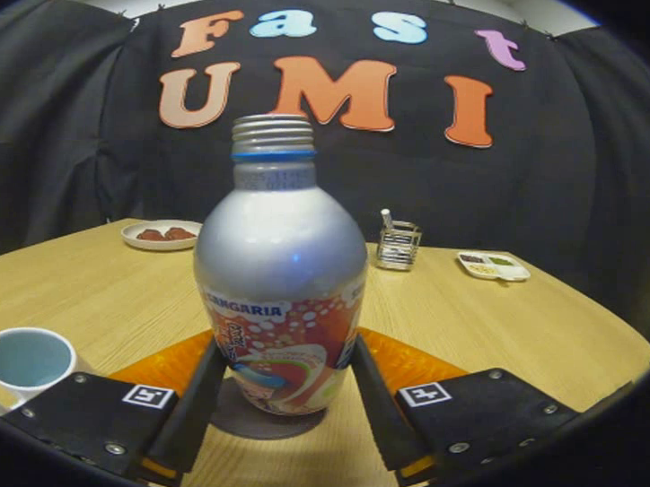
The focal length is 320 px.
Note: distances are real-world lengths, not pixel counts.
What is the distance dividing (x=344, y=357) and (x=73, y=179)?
1215mm

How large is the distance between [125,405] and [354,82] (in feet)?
2.999

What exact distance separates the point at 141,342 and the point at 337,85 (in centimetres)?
86.3

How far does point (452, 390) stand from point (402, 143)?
798mm

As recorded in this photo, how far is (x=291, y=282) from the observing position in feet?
0.276

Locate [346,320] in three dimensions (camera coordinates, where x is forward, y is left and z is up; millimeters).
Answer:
(103, -8, -34)

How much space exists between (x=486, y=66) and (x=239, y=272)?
1.039 meters

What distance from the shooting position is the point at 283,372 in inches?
4.11

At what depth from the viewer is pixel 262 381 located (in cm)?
10.9

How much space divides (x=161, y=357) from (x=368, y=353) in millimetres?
86

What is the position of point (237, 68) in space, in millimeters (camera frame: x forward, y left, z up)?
(721, 248, 712)

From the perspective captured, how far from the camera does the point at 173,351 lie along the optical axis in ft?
0.363

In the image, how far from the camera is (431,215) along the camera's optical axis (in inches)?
31.62

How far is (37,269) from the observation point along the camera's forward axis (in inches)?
12.43

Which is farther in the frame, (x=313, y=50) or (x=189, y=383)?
(x=313, y=50)

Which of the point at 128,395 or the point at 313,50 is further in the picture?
the point at 313,50

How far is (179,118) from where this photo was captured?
0.821 m

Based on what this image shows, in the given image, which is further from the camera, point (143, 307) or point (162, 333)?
point (143, 307)

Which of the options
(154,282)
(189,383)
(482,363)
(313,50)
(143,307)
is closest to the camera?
(189,383)

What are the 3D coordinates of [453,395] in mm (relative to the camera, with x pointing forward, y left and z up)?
(71, -42, -61)

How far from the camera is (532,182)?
714mm

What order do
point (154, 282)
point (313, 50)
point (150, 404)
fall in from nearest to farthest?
point (150, 404), point (154, 282), point (313, 50)

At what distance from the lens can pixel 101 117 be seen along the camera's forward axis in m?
0.795
